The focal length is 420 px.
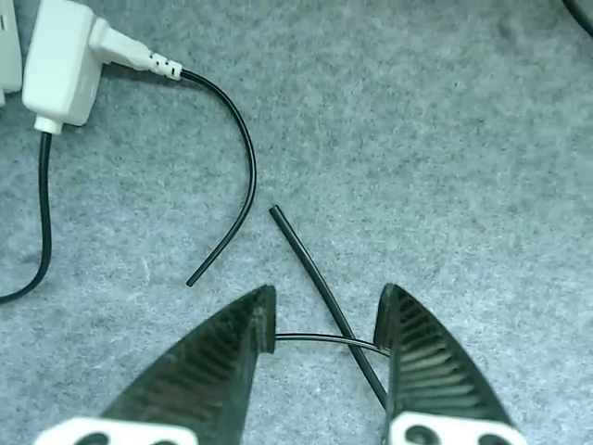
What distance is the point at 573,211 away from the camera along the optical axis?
21.9cm

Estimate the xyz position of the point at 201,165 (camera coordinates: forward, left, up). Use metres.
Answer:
(0.212, 0.054, 0.029)

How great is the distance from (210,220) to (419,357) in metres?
0.143

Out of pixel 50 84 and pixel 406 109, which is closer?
pixel 50 84

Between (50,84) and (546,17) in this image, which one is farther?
(546,17)

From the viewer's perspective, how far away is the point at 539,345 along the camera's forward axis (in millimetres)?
225

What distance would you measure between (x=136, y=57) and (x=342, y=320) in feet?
0.521

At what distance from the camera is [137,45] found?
0.188 metres

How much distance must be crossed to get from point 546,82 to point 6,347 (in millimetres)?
306

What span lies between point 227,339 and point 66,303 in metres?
0.152

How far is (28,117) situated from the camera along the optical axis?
207mm

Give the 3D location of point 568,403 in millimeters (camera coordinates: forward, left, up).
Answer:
(228, -142, -99)

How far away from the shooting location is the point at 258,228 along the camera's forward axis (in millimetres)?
215

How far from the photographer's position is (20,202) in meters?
0.210

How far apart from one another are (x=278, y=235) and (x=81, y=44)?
12.1cm

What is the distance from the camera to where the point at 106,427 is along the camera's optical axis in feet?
0.250

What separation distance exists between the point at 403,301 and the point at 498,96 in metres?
0.143

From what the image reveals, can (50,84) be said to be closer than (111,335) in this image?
Yes

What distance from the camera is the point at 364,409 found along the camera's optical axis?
0.738 ft

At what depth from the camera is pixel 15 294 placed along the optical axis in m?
0.209

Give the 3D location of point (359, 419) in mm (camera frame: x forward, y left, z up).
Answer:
(225, -27, -105)
